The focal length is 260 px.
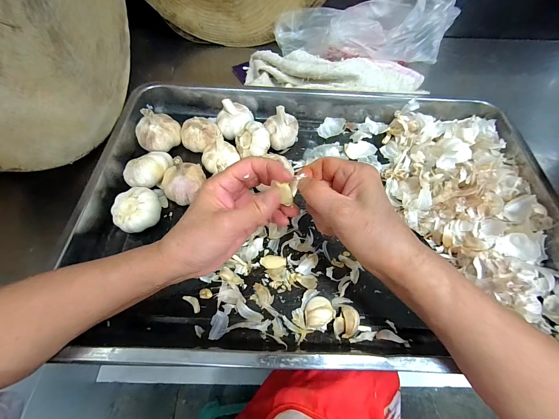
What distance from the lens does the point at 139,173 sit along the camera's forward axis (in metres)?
0.329

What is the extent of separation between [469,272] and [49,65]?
57.1 cm

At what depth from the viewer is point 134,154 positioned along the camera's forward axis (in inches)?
15.23

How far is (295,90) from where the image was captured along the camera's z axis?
1.530ft

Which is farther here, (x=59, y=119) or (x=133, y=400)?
(x=133, y=400)

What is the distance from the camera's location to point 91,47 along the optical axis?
386mm

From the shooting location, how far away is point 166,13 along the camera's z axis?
1.678 feet

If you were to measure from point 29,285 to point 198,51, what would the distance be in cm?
55.6

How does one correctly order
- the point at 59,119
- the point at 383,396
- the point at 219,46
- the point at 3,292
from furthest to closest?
the point at 219,46 → the point at 383,396 → the point at 59,119 → the point at 3,292

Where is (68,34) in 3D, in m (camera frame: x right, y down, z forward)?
(-0.280, -0.232, 0.345)

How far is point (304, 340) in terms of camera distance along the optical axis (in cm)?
28.0

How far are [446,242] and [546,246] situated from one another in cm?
11.7

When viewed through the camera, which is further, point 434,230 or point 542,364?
point 434,230

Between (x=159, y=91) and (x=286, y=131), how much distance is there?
214 mm

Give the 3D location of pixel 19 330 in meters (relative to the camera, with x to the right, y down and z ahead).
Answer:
(-0.197, 0.091, 0.196)

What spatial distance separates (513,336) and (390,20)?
20.03 inches

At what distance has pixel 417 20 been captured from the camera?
16.79 inches

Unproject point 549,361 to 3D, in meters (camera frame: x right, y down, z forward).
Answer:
(0.186, 0.105, 0.179)

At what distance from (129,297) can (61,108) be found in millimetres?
281

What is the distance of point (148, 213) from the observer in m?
0.320

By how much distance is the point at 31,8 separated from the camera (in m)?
0.293

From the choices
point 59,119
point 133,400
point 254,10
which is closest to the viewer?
point 59,119

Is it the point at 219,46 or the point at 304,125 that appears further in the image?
the point at 219,46
